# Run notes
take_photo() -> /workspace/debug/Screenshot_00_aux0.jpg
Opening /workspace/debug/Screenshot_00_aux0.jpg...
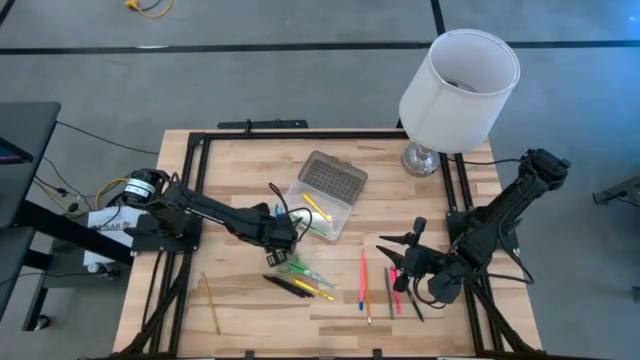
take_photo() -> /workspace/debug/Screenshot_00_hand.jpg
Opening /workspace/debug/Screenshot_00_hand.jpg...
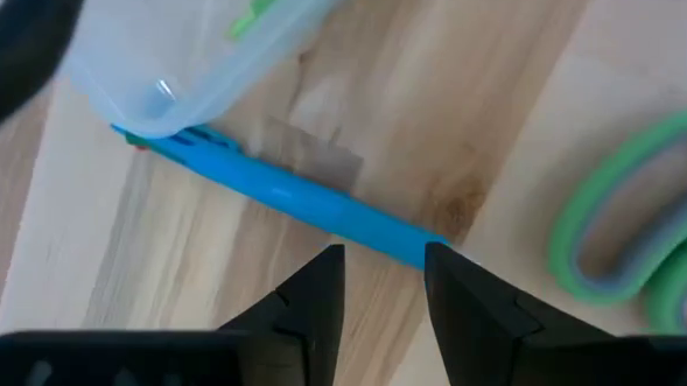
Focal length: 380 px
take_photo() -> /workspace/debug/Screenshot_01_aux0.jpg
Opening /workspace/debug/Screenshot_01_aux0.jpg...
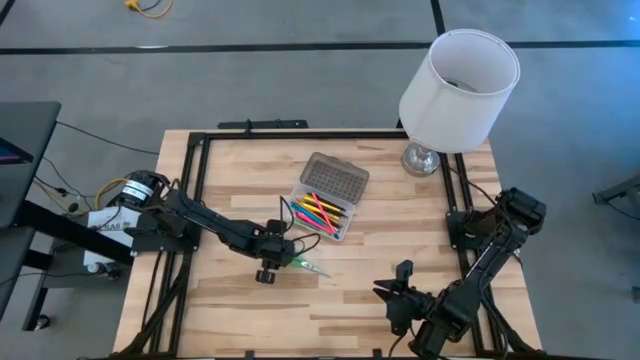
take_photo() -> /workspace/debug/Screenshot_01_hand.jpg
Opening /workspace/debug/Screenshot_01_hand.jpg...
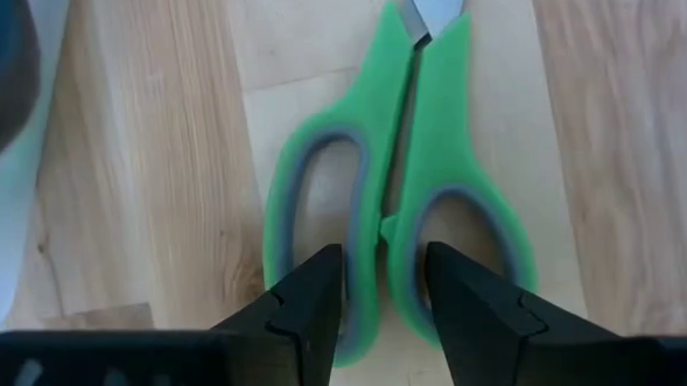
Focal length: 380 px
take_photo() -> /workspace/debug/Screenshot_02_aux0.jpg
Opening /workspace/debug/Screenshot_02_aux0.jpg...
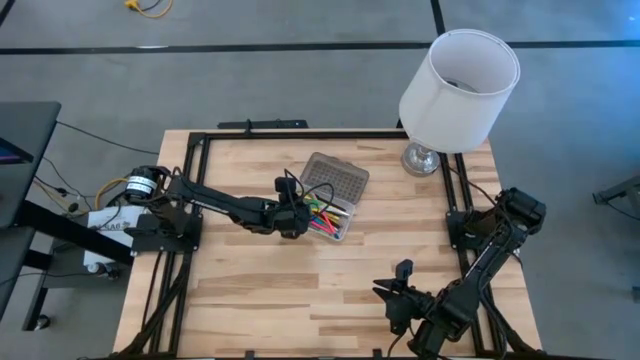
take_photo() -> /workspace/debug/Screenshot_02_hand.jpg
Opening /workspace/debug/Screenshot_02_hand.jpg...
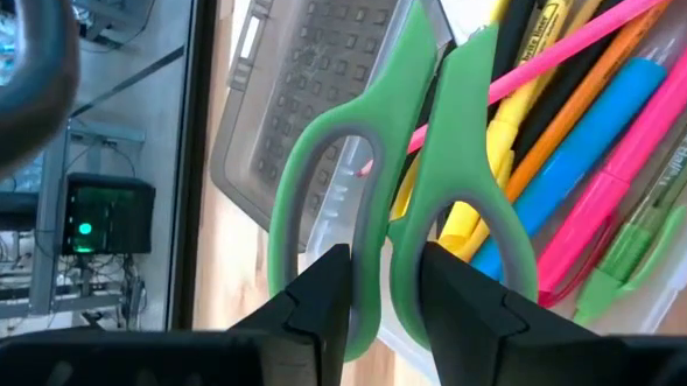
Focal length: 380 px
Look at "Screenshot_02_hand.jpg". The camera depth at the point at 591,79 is 0.135 m.
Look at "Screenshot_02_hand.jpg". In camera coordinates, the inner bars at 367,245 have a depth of 0.101 m.
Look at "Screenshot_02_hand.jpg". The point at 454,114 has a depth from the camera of 0.098 m.
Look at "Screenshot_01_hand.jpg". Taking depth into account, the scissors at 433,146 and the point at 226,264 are 0.072 m apart.
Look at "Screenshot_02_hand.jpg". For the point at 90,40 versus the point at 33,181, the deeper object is the point at 90,40.
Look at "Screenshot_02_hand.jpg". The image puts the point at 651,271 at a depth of 0.128 m.
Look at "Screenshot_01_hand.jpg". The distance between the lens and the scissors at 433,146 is 0.103 m.
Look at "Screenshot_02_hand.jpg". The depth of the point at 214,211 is 0.345 m.
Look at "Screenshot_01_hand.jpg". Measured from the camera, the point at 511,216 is 0.102 m away.
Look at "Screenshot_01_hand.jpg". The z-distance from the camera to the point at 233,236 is 0.118 m.
